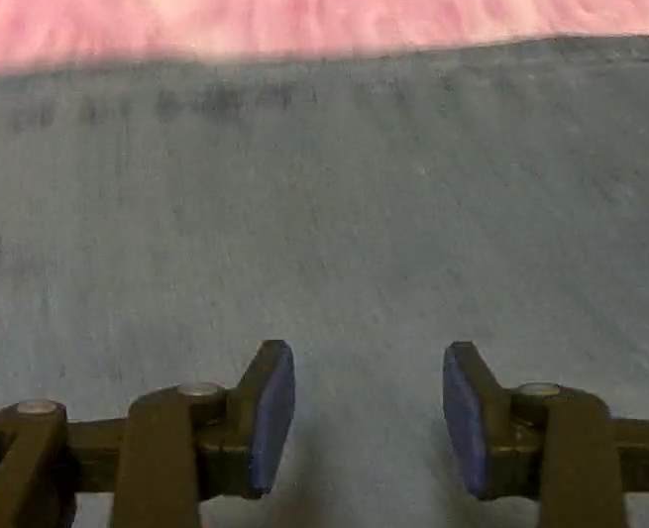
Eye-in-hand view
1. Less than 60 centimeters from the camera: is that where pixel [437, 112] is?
Yes.
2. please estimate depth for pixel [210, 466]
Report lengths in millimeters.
98
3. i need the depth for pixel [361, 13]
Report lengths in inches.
11.0
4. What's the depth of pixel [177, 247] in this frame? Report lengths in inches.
9.6
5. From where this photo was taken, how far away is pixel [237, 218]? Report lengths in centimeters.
25.0
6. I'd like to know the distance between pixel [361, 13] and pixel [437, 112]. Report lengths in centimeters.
5.2
